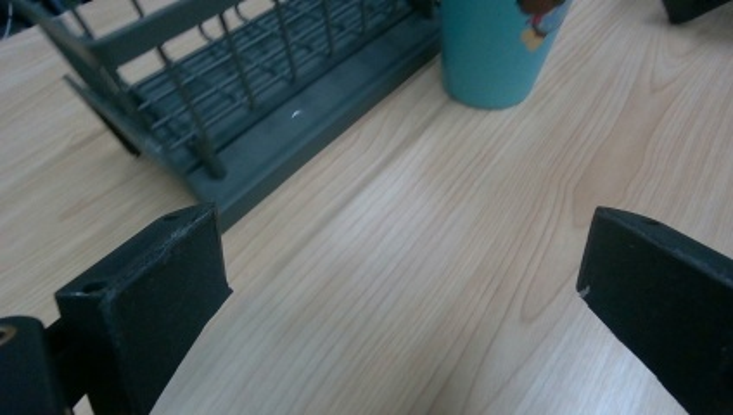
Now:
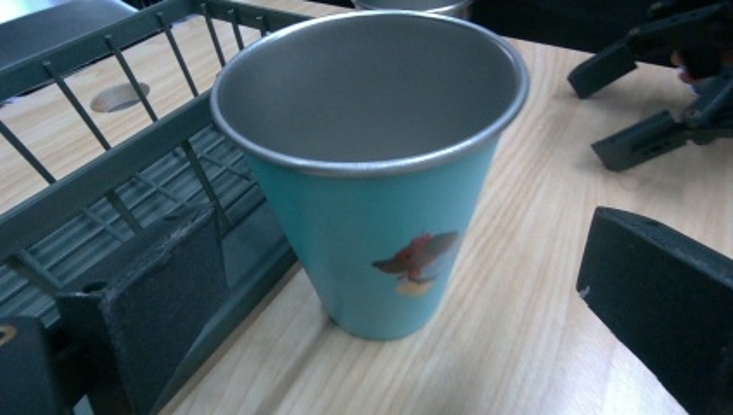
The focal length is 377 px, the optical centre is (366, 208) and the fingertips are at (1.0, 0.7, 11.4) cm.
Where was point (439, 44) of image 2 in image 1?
out of view
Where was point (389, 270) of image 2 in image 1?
[524, 9]
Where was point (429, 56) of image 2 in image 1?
out of view
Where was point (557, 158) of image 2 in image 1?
[629, 15]
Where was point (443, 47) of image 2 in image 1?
out of view
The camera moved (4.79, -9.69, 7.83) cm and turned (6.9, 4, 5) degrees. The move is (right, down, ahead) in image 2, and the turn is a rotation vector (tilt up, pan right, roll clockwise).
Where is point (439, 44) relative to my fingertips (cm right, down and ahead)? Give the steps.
In image 1: out of view, so can't triangulate
Depth by eye ≈ 12.6 cm
Right of the camera = (x − centre x) × depth / focal length = (439 − 366) × 12.6 / 377 = 2.4 cm
Down from the camera = (y − centre y) × depth / focal length = (44 − 208) × 12.6 / 377 = -5.5 cm
Offset = (right, down, depth) − fingertips = (2.4, -5.5, 12.6) − (1.0, 0.7, 11.4) = (1.4, -6.2, 1.2) cm
Between the fingers? no
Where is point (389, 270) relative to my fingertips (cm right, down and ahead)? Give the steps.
In image 1: (524, 9)
Lens distortion: small
Without the rotation = (524, 9) rotated by (-6.9, -4, -5) degrees = (472, 57)
Shift in y = 57 − 270 = -213 px
Pixels from centre = 57 − 208 = -151 px
Depth = (focal length × move down − pixels from centre × move ahead) / shift = (377 × (-9.69) − (-151) × 7.83) / (-213) = (-3653.13 − (-1182.33)) / (-213) = -2470.8 / (-213) = 11.6 cm
Right of the camera = (x − centre x) × depth / focal length = (389 − 366) × 11.6 / 377 = 0.7 cm
Down from the camera = (y − centre y) × depth / focal length = (270 − 208) × 11.6 / 377 = 1.9 cm
Offset = (right, down, depth) − fingertips = (0.7, 1.9, 11.6) − (1.0, 0.7, 11.4) = (-0.3, 1.2, 0.2) cm
Between the fingers? maybe
